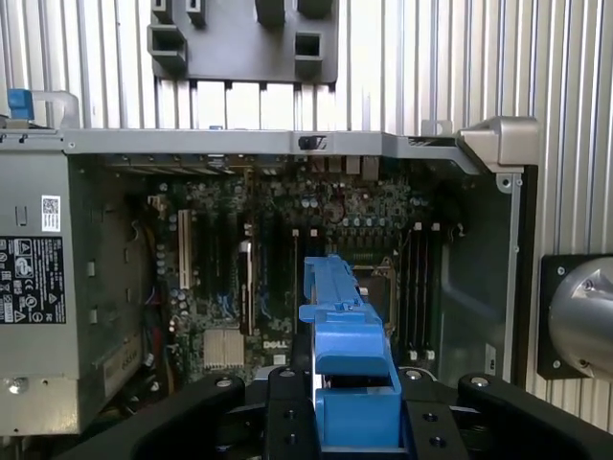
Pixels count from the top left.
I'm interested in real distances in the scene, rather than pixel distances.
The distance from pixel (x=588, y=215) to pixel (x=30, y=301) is 23.5 in.
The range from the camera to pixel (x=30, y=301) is 10.7 in.
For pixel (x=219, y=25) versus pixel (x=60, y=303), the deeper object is pixel (x=219, y=25).
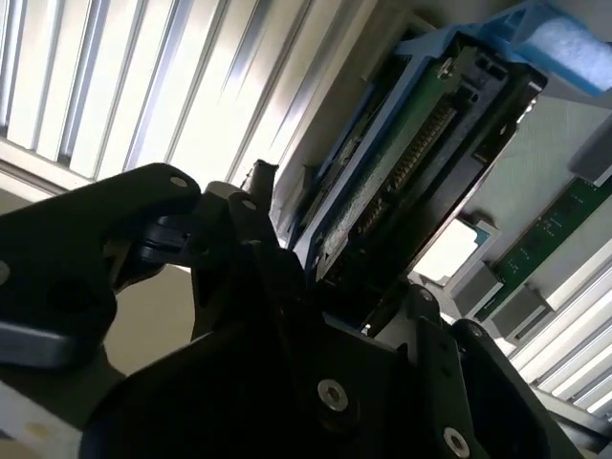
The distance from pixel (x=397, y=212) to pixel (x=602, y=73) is 2.2 in.
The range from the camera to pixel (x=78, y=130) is 9.7 in.
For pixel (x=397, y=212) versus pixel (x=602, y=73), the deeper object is pixel (x=397, y=212).
